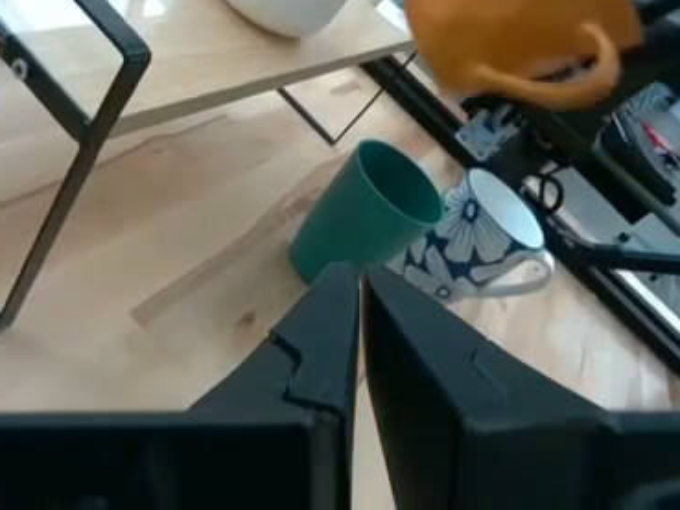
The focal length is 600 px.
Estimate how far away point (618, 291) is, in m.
0.680
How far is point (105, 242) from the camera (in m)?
0.322
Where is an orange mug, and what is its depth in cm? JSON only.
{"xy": [518, 6], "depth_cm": 24.5}
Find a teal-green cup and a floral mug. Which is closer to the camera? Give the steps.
Teal-green cup: at (380, 207), depth ≈ 38.5 cm
Floral mug: at (487, 236), depth ≈ 46.0 cm
Comparison: 38.5 < 46.0
Answer: teal-green cup
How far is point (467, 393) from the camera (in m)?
0.061
